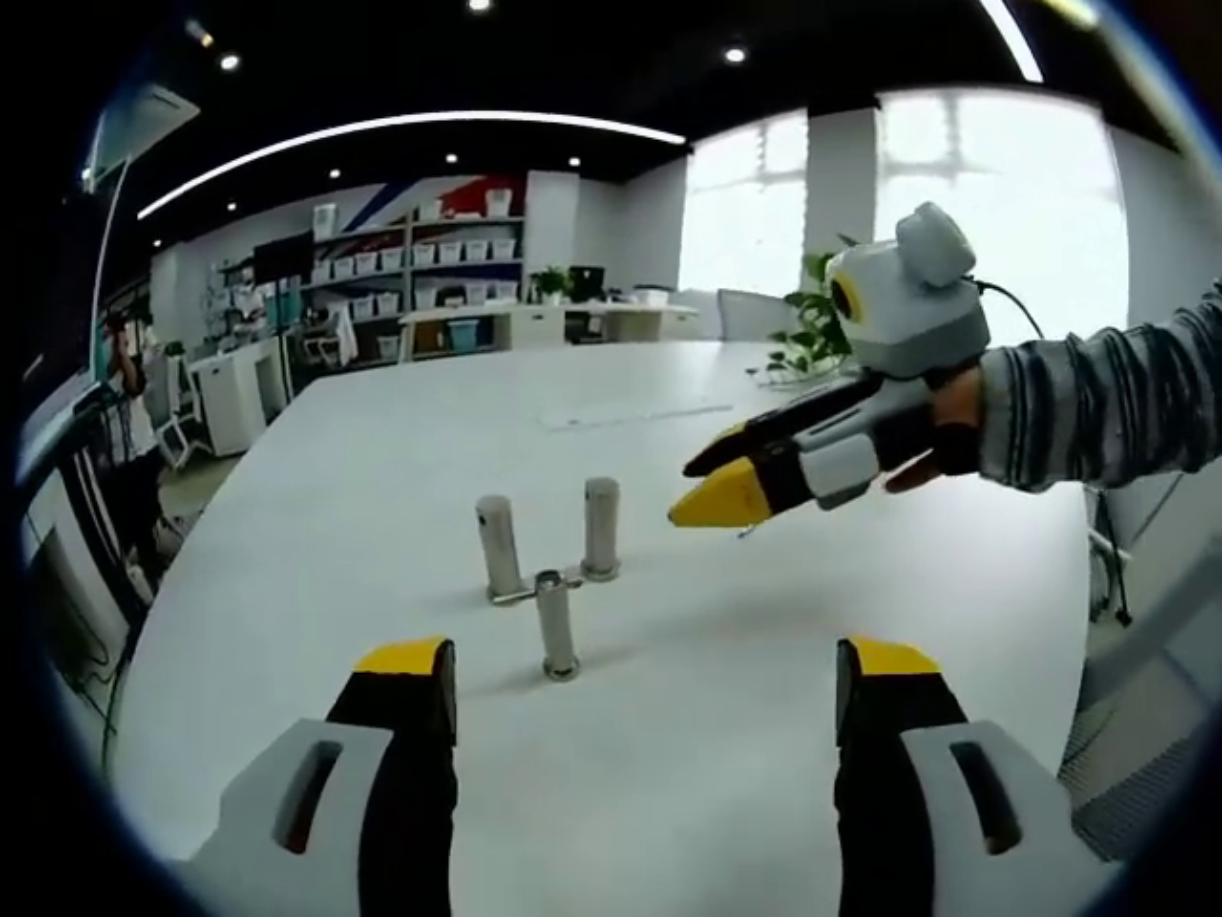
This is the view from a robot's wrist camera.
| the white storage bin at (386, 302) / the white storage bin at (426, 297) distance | 20.8 inches |
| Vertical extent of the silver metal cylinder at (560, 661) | 2.5 inches |
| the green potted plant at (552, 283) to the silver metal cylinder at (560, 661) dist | 132.8 inches |
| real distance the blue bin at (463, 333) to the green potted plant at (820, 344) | 176.5 inches |
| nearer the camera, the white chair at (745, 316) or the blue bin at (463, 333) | The white chair |
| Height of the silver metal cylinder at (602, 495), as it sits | 2.5 inches |
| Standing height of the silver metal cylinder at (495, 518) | 2.6 inches |
